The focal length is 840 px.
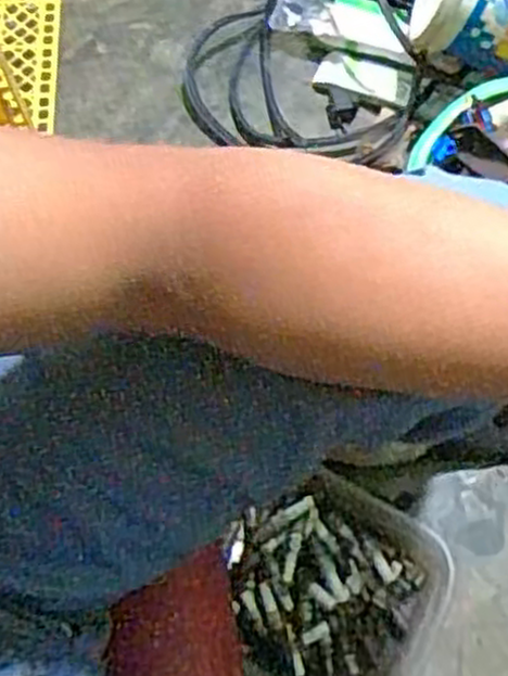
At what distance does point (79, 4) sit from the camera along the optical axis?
3.328 ft

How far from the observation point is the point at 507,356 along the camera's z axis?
29.5 cm

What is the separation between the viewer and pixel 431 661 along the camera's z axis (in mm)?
788

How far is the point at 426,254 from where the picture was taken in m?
0.30

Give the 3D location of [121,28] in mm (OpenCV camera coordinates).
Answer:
(-166, -382, 1000)

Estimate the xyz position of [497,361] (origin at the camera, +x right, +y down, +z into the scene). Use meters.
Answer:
(0.086, 0.008, 0.298)

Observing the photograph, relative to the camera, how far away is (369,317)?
30.3 centimetres

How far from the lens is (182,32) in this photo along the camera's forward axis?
0.99 meters

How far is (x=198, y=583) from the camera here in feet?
2.58

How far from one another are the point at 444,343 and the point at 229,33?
2.527ft

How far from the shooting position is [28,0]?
0.99m

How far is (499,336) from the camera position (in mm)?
294

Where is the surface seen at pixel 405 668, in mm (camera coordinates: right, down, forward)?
(129, 271, 753)
